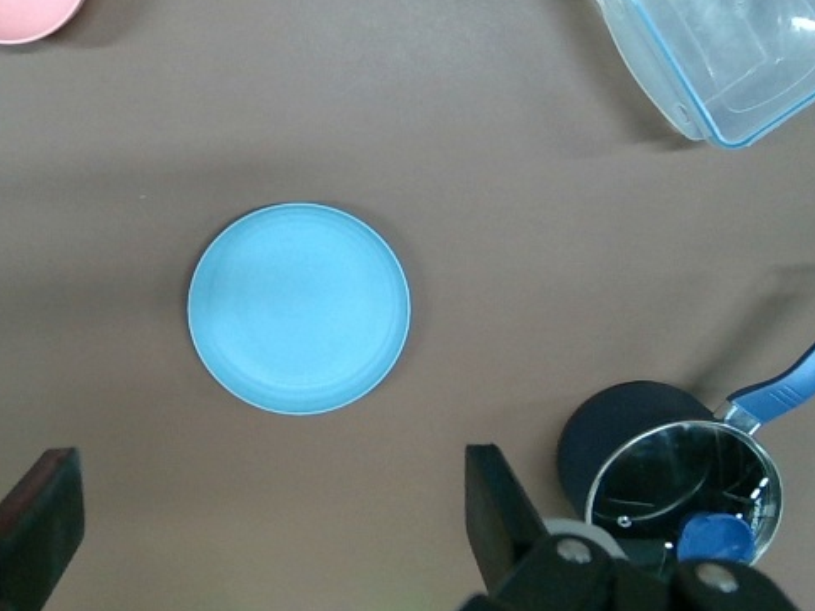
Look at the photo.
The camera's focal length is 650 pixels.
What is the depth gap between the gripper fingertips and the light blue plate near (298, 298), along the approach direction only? Something like 0.439m.
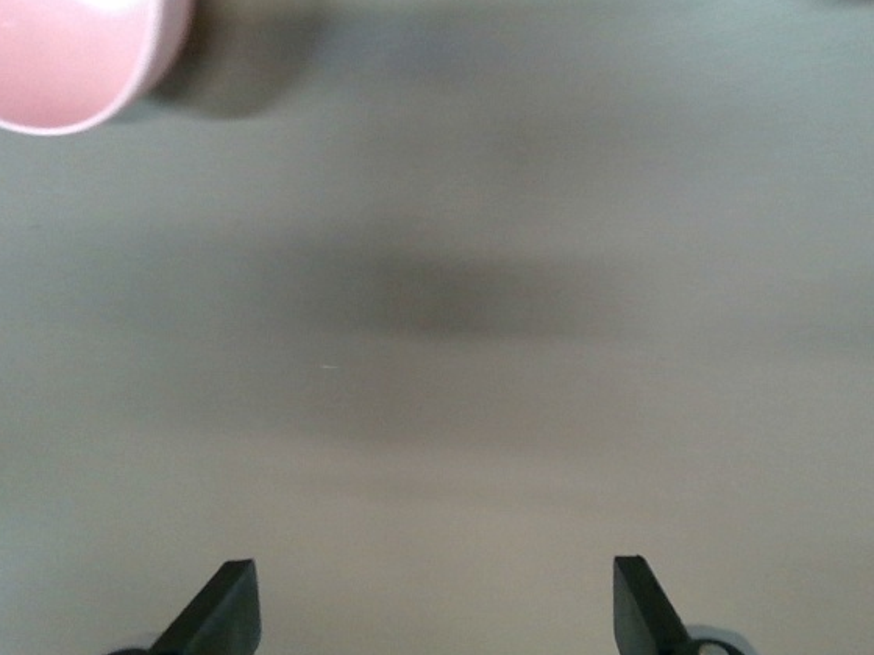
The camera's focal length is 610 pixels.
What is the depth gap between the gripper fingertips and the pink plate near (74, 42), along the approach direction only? Something like 0.129m.
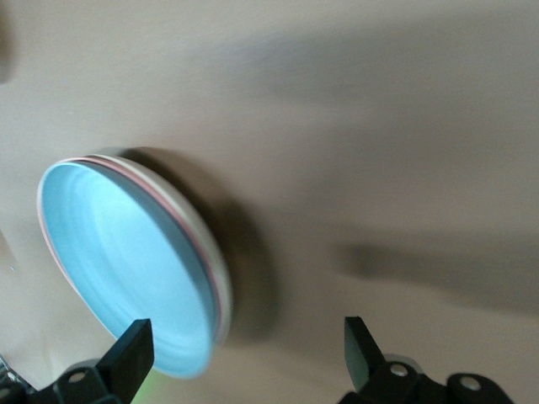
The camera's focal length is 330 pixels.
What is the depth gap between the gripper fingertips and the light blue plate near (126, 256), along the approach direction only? Something like 0.139m.
